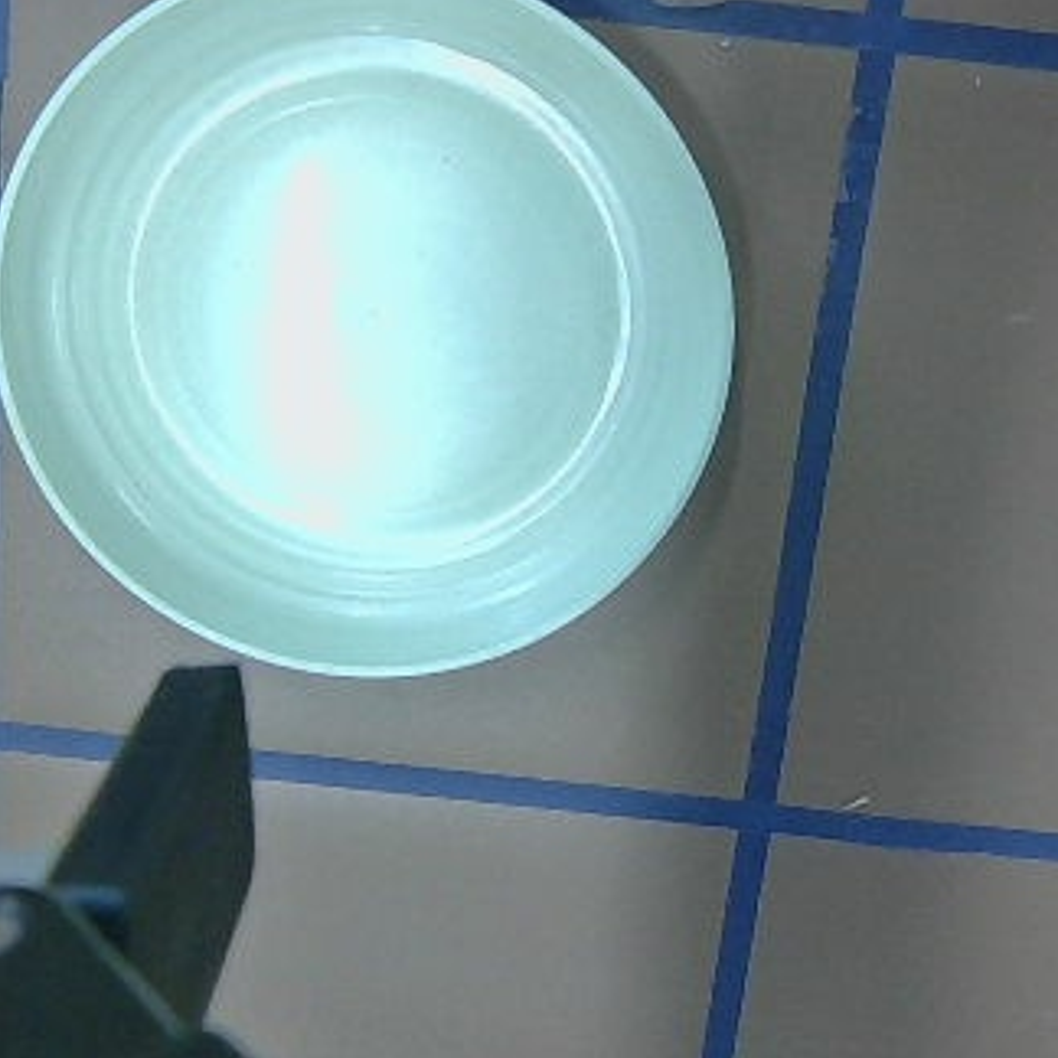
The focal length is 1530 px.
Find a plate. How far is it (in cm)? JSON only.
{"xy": [360, 295], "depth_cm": 42.1}
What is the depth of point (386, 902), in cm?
47.8
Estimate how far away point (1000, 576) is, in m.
0.447
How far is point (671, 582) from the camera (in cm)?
44.9
